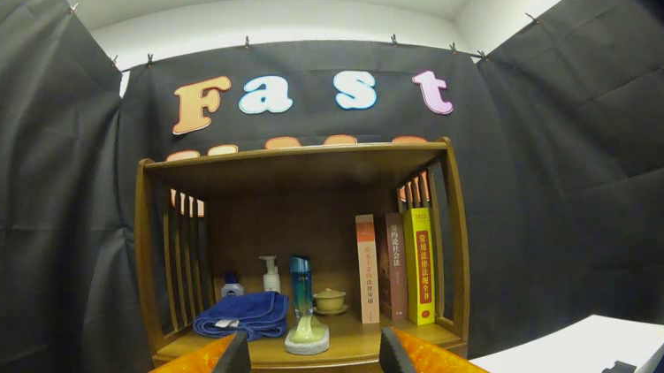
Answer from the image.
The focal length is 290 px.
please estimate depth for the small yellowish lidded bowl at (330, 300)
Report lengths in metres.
About 0.748 metres from the camera.
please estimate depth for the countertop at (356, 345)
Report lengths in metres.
About 0.497 metres from the camera.
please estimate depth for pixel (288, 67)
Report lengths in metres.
About 1.633 metres from the camera.
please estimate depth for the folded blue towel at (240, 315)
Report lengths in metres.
About 0.580 metres from the camera.
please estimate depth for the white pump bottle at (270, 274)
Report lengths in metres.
About 0.812 metres from the camera.
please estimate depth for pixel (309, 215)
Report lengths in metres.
About 0.906 metres from the camera.
